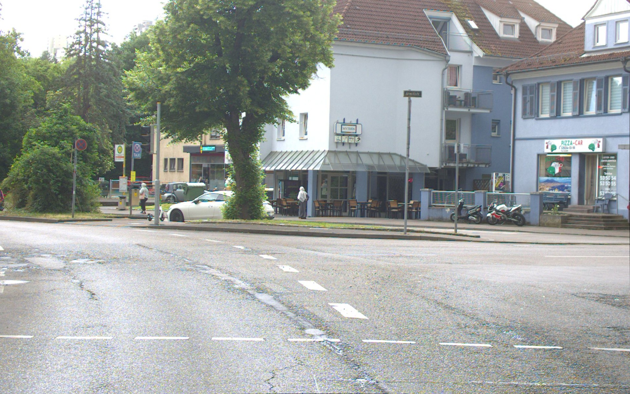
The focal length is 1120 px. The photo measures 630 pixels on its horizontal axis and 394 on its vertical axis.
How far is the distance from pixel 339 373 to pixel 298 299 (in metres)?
5.34

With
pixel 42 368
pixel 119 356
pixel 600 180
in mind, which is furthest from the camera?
pixel 600 180

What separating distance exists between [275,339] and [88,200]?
3460cm

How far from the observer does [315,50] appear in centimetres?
3880

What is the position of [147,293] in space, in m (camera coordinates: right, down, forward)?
(-2.16, 1.30, 14.64)

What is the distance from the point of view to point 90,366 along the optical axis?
890 cm

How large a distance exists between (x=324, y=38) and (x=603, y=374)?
25.9 m

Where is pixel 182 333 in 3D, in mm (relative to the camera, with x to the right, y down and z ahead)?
(-1263, 1350, 10898)

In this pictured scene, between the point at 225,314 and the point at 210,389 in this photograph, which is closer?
the point at 210,389

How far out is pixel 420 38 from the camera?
191 feet

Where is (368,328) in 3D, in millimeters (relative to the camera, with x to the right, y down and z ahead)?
(569, 1376, 11521)

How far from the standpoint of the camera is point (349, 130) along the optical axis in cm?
5643

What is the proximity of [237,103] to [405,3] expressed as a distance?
24.6 metres

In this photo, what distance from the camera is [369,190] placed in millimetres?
57316

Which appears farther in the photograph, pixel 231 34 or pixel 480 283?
pixel 231 34

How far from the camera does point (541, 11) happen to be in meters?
64.3

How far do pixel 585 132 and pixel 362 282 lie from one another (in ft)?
117

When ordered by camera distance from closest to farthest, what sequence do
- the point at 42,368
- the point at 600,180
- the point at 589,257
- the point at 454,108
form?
the point at 42,368 < the point at 589,257 < the point at 600,180 < the point at 454,108

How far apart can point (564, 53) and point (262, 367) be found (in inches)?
1839

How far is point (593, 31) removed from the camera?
53.4 metres

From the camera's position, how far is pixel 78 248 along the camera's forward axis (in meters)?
23.6

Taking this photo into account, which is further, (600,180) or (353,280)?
(600,180)

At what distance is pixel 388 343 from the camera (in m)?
10.5
